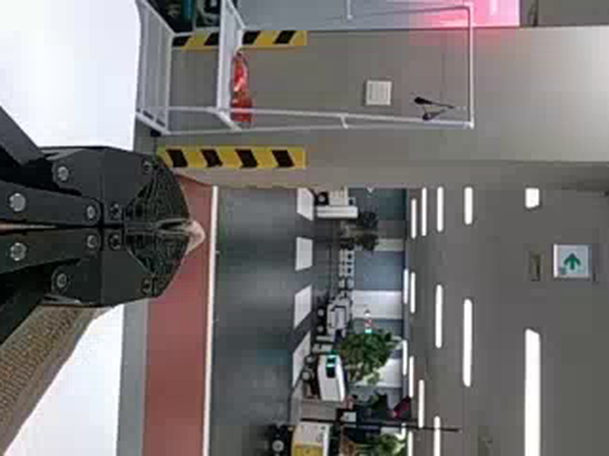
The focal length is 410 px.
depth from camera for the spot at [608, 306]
I'd estimate 101.1 in.
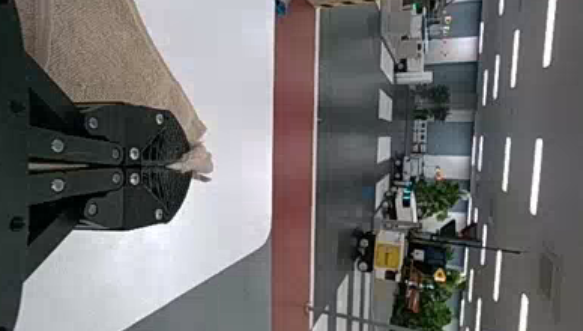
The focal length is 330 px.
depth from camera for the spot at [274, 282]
I'd estimate 105.3 in.
